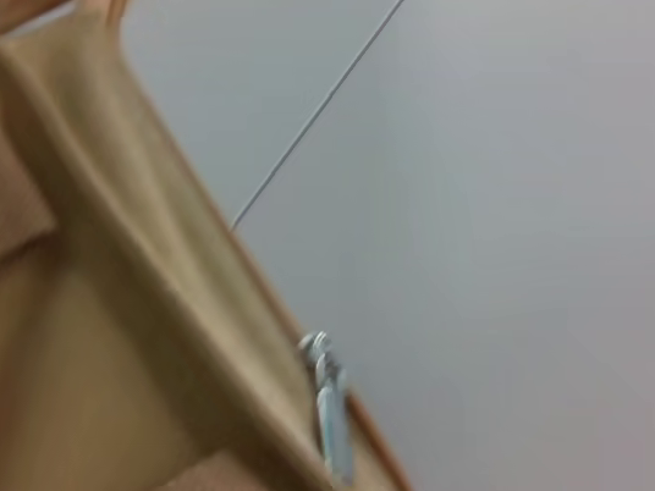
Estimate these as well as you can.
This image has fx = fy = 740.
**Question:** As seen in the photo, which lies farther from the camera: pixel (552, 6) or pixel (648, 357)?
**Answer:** Pixel (552, 6), it's more distant.

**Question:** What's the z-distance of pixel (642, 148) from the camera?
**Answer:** Approximately 47.3cm.

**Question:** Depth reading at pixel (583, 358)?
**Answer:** I'd say 43.5cm.

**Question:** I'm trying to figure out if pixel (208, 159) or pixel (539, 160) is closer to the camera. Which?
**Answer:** That would be pixel (539, 160).

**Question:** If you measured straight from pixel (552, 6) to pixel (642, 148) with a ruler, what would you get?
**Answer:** 13.7cm

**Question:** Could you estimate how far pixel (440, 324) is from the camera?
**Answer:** Estimated at 47.5cm.

